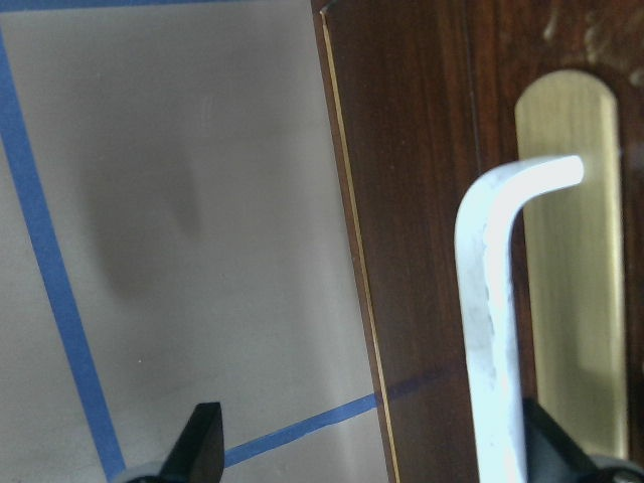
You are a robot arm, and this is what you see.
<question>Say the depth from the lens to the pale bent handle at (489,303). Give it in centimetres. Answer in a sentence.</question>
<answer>In this image, the depth of the pale bent handle at (489,303) is roughly 11.3 cm.</answer>
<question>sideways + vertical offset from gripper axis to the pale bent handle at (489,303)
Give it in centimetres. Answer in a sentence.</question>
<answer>The alignment correction needed for the pale bent handle at (489,303) in the gripper's frame is 2.8 cm right and 4.8 cm up.</answer>
